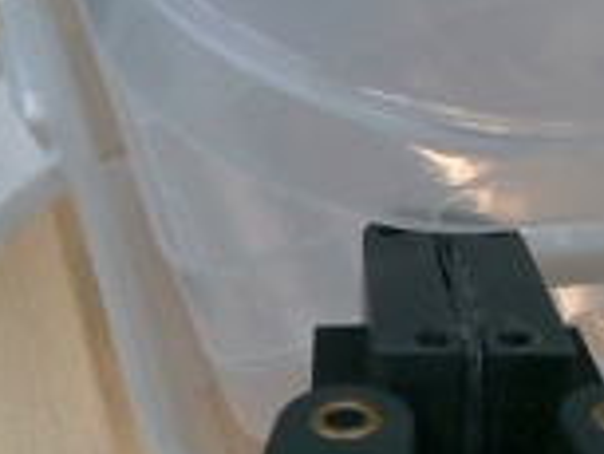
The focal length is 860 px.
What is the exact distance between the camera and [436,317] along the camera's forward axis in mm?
84

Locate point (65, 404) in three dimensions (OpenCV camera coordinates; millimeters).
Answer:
(-74, 56, 279)

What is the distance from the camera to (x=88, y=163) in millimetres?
211

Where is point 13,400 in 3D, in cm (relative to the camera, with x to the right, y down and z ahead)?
(-9.2, 5.6, 28.3)

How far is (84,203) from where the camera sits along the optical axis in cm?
20.1

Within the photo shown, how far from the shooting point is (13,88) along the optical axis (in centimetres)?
23.1

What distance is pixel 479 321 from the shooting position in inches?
3.25

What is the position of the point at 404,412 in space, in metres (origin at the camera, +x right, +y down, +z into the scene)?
(0.009, 0.015, 0.070)

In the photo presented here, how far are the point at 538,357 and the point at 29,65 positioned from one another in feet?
0.621

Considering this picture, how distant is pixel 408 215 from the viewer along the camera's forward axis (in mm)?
118

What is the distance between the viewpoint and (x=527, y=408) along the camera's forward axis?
0.077 m

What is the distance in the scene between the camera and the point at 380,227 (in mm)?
114

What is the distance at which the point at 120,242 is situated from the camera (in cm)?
19.4
